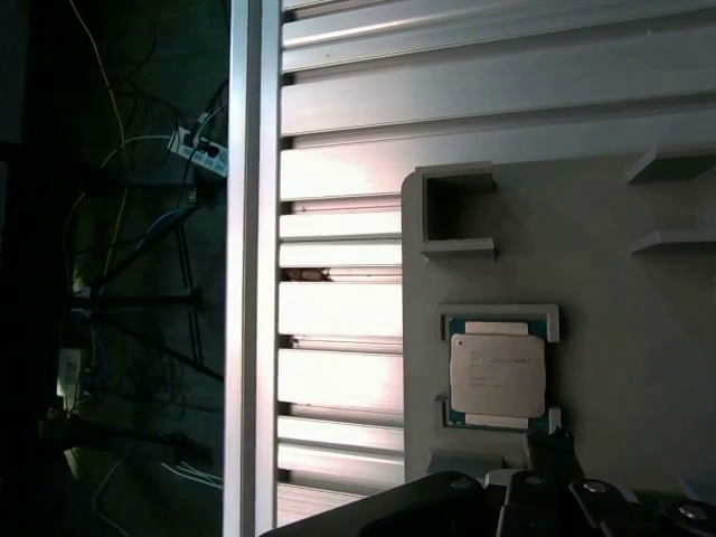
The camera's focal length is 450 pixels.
| the surface at <203, 48> distance from lens | 1.3m |
| the surface at <630, 356> vs the surface at <399, 111> nearer | the surface at <630, 356> |
| the surface at <630, 356> to the surface at <181, 309> straight line | 1.2m |
